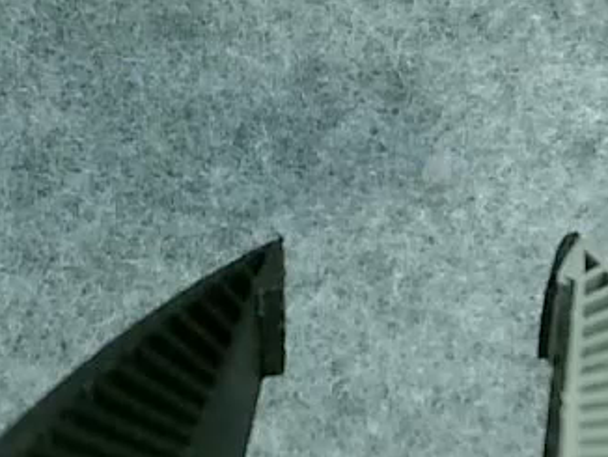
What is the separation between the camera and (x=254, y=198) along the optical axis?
161 millimetres

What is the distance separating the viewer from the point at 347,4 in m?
0.158

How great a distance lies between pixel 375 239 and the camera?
158 mm

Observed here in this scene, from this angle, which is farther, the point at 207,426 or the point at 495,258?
the point at 495,258

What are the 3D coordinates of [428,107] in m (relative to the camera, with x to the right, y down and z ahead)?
(0.023, -0.023, 0.156)

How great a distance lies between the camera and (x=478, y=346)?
156 millimetres

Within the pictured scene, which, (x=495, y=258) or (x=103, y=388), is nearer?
(x=103, y=388)

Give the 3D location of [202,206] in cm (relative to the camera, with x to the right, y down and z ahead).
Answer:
(-2.0, -0.4, 16.2)

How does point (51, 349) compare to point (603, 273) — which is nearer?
point (603, 273)

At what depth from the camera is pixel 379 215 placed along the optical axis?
0.158m

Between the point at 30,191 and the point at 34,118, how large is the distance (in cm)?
1.4

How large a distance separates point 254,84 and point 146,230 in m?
0.035

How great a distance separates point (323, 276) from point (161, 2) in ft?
0.204

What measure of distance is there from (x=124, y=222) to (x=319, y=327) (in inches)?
1.68

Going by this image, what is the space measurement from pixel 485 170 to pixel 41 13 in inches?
3.63

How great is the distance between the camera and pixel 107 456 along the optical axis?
0.090 metres

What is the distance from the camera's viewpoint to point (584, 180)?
15.3 cm

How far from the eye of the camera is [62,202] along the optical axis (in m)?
0.166

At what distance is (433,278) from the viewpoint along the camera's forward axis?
0.514ft

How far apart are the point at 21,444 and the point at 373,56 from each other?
9.7 centimetres

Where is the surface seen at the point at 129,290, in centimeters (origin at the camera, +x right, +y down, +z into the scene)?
(-3.3, 1.2, 16.4)
